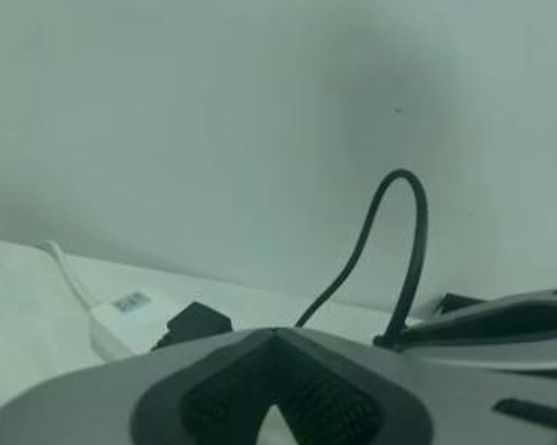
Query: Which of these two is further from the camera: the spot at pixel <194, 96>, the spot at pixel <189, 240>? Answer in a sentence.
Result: I'd go with the spot at pixel <189, 240>.
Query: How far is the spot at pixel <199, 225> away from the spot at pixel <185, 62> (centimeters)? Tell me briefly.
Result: About 18.0 cm, straight-line.
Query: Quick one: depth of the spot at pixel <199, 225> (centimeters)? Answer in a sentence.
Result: I'd say 27.9 cm.
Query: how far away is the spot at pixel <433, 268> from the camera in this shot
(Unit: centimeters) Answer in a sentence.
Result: I'd say 29.9 cm.
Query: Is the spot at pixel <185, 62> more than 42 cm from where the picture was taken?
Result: No
